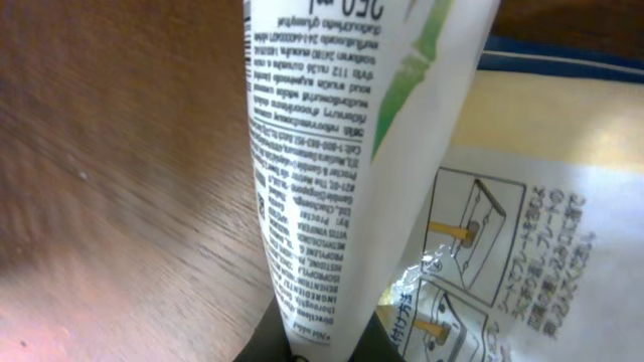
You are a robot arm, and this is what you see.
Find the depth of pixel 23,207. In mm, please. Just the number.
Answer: 225
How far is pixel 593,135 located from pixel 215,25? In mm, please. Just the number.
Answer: 126
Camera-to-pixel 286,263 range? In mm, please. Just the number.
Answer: 76
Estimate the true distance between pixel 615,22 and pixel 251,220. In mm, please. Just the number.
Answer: 126
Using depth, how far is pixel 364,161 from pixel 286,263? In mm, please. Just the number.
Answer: 30
